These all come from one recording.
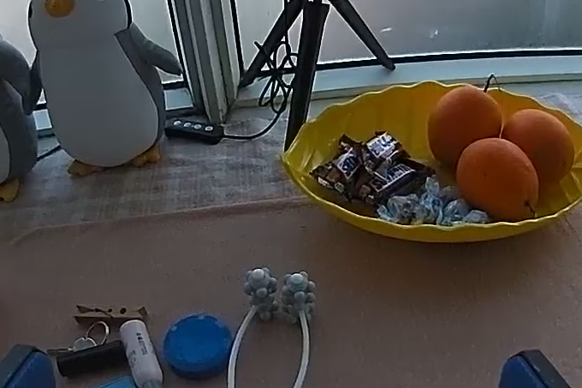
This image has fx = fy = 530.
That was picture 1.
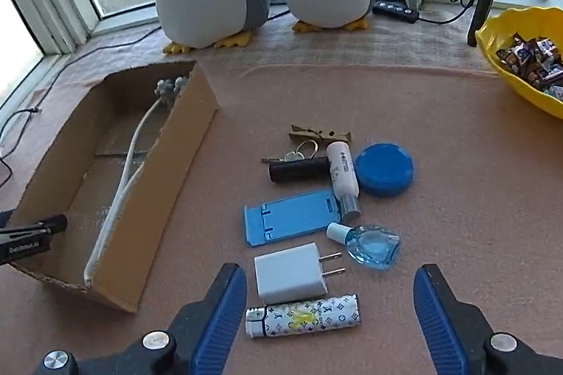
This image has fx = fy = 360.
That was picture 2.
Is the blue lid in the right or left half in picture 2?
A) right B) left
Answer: A)
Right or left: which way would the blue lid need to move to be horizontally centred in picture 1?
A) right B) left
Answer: A)
